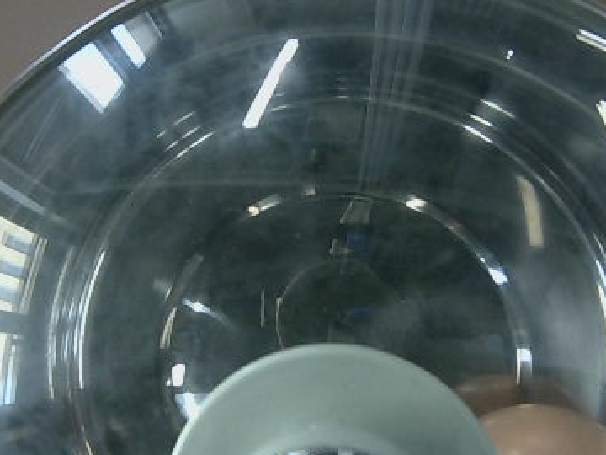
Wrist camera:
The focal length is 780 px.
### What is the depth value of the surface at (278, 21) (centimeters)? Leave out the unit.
20.5

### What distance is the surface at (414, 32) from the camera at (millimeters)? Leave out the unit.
210

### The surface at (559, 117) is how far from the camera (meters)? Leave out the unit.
0.219

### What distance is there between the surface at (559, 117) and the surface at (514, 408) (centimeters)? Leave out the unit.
10.2

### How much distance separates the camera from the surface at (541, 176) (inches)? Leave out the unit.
9.7

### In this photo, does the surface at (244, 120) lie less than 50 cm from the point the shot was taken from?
yes

